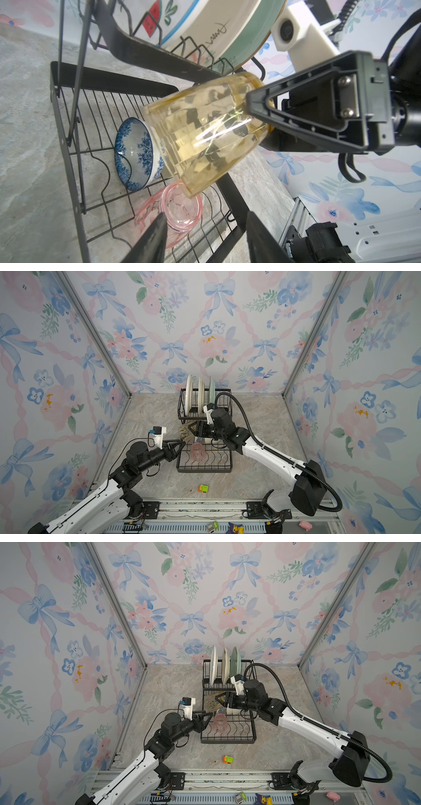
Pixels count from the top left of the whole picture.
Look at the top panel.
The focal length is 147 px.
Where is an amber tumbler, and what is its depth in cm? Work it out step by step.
Position in the image: (205, 136)
Edges: (196, 85), (231, 167)
Size in the image = √((231 − 196)² + (167 − 85)²) = 89 px
Real size ≈ 6.8 cm
Depth = focal length × real size ÷ size in the image = 147 × 6.8 ÷ 89 = 11.2 cm
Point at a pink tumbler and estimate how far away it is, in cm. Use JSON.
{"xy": [180, 205], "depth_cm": 20.3}
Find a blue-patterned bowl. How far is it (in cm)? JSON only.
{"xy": [134, 155], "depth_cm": 29.7}
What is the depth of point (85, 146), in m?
0.276
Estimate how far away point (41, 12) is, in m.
0.357
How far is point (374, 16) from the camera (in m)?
0.499
